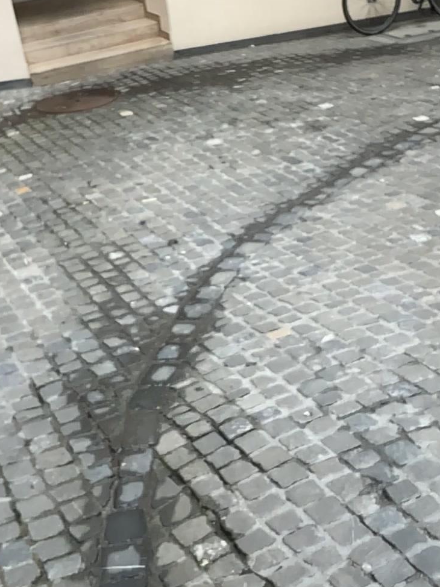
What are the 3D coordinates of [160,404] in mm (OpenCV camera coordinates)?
(-202, 375, 3327)

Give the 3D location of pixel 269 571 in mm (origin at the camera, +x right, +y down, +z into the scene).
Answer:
(120, 681, 2440)

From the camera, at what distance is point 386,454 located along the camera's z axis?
280cm

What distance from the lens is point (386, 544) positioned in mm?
2442

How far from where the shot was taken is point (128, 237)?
4.89 metres

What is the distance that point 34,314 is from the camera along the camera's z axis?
4152 mm

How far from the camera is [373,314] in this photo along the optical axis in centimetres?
370

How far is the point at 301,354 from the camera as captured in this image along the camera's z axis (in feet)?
11.4

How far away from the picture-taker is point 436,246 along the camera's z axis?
430 cm

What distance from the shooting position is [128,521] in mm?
2749

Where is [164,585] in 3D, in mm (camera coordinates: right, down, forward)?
(-137, 726, 2480)

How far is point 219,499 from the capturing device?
276 cm
